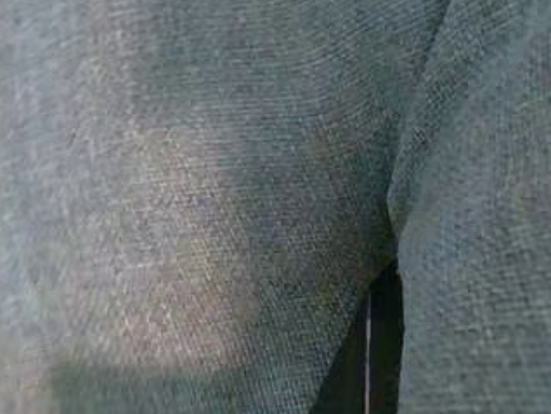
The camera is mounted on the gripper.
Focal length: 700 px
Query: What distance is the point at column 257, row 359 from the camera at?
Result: 10.1 cm
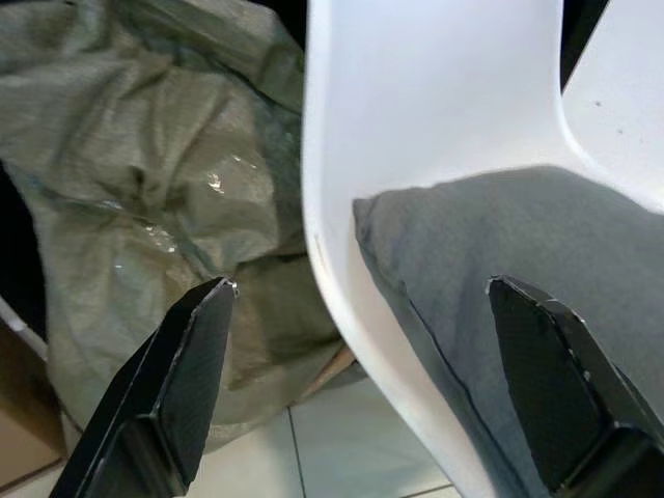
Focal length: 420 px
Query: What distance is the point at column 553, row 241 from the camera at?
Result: 31.0 cm
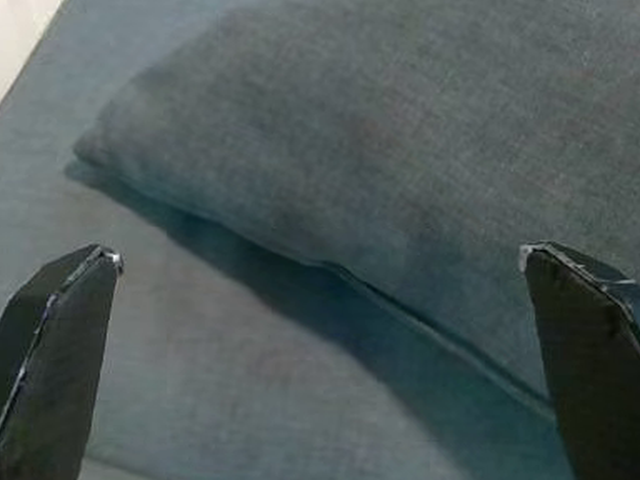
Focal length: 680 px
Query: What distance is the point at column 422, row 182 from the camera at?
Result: 22.4 cm
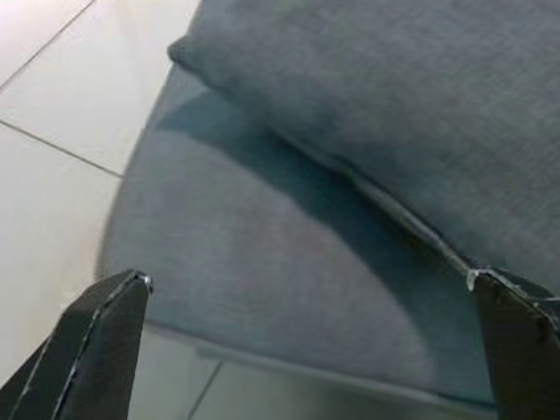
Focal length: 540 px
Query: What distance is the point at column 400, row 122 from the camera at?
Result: 23.2 cm
